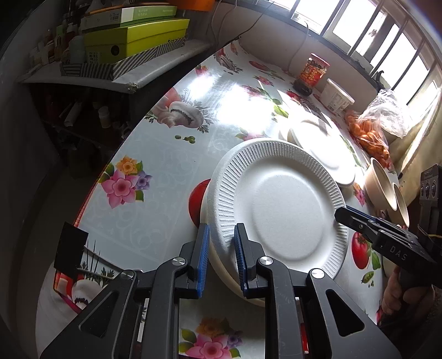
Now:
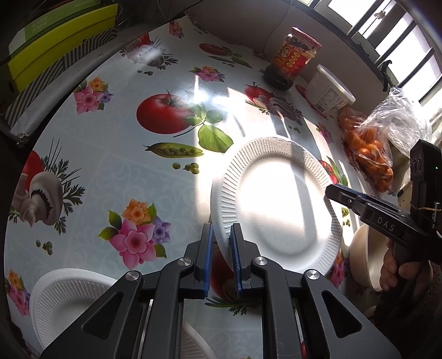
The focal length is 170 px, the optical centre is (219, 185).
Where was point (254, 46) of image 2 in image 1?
[282, 65]
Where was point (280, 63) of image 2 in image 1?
[304, 77]
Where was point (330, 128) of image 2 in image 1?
[339, 121]
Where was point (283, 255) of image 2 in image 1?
[326, 166]
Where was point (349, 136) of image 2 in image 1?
[352, 126]
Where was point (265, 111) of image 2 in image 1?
[300, 105]
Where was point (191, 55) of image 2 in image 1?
[248, 68]
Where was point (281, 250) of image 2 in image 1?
[325, 164]
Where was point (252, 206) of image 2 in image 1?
[307, 140]
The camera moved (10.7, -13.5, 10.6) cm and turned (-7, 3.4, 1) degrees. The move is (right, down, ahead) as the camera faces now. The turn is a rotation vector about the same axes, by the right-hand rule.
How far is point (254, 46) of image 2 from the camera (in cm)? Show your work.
Same point in image 1: (282, 65)
Lens distortion: too large to triangulate
Estimated depth ≈ 35.7 cm
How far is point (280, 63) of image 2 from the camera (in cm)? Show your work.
Same point in image 1: (304, 77)
Lens distortion: too large to triangulate
Estimated depth ≈ 24.3 cm
